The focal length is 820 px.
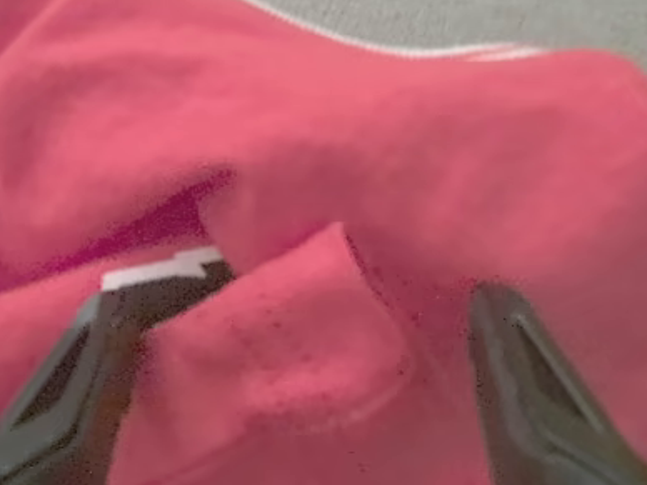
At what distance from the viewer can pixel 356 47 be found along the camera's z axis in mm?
119

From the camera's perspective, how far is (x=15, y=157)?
0.112 m

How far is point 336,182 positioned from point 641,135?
39 millimetres

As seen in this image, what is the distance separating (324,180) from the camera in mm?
102

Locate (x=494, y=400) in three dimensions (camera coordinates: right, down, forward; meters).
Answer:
(0.019, 0.017, 0.090)

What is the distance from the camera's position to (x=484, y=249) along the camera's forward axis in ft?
0.341

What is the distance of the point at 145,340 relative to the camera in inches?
4.06

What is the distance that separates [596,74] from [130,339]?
0.070 meters

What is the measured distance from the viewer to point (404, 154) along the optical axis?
4.07 inches

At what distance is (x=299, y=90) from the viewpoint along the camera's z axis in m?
0.107

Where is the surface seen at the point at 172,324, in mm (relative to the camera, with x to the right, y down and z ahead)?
(-19, 10, 102)

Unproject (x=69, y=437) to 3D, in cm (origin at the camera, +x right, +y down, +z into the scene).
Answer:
(-2.6, 2.0, 8.2)

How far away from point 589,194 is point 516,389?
2.9 centimetres

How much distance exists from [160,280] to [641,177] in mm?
63

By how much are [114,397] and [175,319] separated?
1.4 cm

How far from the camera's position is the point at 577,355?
10.8cm

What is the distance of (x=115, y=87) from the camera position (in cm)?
11.0
